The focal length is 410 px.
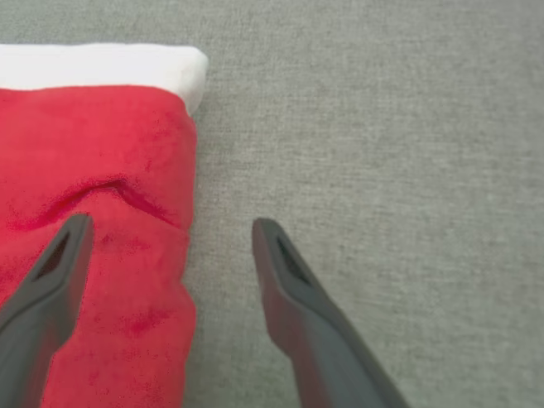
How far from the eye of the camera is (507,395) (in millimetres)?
129

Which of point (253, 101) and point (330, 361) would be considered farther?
point (253, 101)

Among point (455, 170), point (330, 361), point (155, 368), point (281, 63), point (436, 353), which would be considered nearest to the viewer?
point (330, 361)

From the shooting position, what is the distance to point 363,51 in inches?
7.20

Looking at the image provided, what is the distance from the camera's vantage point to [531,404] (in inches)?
5.05

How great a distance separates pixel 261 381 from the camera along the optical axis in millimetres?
131

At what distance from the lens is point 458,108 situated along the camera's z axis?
16.8cm

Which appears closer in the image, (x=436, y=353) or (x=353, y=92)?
(x=436, y=353)

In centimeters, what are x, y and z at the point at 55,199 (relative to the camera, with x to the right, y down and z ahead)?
(-6.6, -0.1, 11.5)

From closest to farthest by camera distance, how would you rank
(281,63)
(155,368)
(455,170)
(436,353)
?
(155,368) → (436,353) → (455,170) → (281,63)

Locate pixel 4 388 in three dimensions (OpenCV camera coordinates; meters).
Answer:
(-0.041, 0.029, 0.055)

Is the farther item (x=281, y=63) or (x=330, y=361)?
(x=281, y=63)

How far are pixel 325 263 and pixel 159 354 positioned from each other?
63mm

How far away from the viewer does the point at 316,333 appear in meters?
0.077

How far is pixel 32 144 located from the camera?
0.387 ft

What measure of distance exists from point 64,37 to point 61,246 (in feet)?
0.556

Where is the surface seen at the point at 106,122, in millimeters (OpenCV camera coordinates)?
(-52, -26, 122)

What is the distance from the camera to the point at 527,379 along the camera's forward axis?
5.15 inches

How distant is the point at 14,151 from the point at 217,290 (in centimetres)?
8.3

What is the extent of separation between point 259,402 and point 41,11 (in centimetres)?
24.0

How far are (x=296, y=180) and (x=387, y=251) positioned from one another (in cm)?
3.9

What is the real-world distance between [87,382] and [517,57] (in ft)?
0.630

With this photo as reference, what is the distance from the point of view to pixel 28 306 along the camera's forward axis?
0.068m
